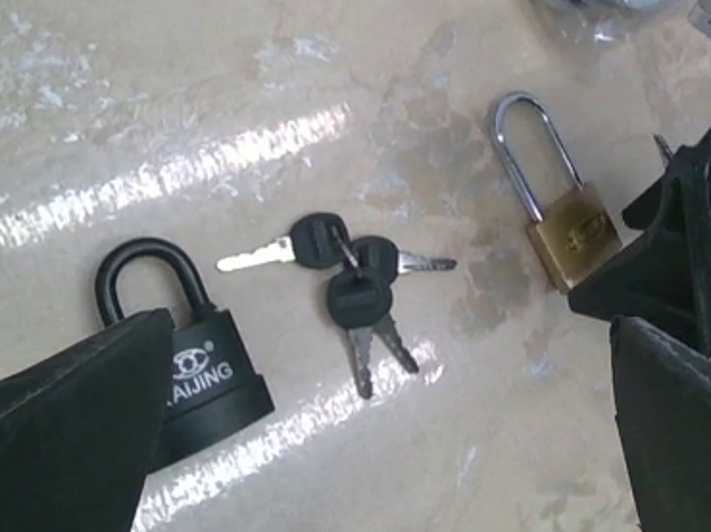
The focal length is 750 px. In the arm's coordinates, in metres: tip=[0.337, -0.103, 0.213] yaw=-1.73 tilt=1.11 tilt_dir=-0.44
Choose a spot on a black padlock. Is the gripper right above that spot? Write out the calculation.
Black padlock: at (218, 394)
Spot straight below the gripper: (174, 339)
Offset right in the image ~ 0.013 m
Offset up in the image ~ -0.021 m
Image right, in the arm's axes = (cos(yaw), sin(yaw)) = (cos(-1.73), sin(-1.73)) = (-0.159, -0.987)
Image up, in the arm's axes = (-sin(yaw), cos(yaw)) = (0.987, -0.159)
Move = offset right * image right + offset up * image up = 0.013 * (-0.159, -0.987) + (-0.021) * (0.987, -0.159) = (-0.023, -0.009) m
Target = tip + move = (0.337, -0.103) + (-0.023, -0.009) = (0.314, -0.112) m
Distance to move = sqrt((-0.023)**2 + (-0.009)**2) = 0.025 m
Lined up (within 0.02 m)? 0.025 >= 0.02, so no
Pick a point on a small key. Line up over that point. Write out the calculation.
Small key: at (360, 294)
Spot straight below the gripper: (174, 339)
Offset right in the image ~ 0.081 m
Offset up in the image ~ 0.022 m
Image right, in the arm's axes = (cos(yaw), sin(yaw)) = (cos(-1.73), sin(-1.73)) = (-0.159, -0.987)
Image up, in the arm's axes = (-sin(yaw), cos(yaw)) = (0.987, -0.159)
Move = offset right * image right + offset up * image up = 0.081 * (-0.159, -0.987) + 0.022 * (0.987, -0.159) = (0.009, -0.083) m
Target = tip + move = (0.337, -0.103) + (0.009, -0.083) = (0.346, -0.186) m
Distance to move = sqrt(0.009**2 + (-0.083)**2) = 0.083 m
Lined up before moving (within 0.02 m)? 0.083 >= 0.02, so no
